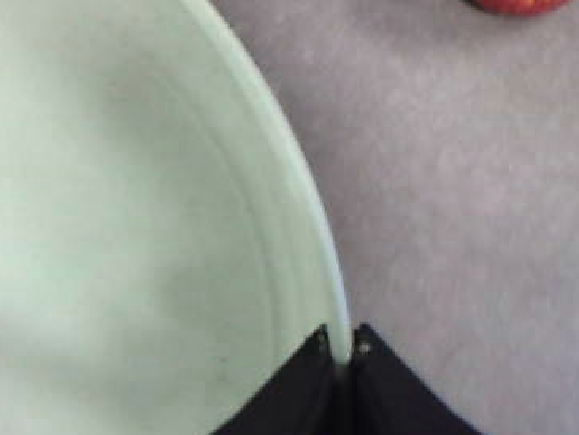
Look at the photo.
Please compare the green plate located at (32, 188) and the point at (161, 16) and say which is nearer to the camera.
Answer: the point at (161, 16)
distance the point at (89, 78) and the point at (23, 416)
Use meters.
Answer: roughly 0.092 meters
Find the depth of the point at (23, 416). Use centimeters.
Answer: roughly 19.4 centimeters
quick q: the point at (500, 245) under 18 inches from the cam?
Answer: yes
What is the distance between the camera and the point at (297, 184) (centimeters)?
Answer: roughly 11.9 centimeters
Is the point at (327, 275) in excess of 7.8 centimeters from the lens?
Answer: yes
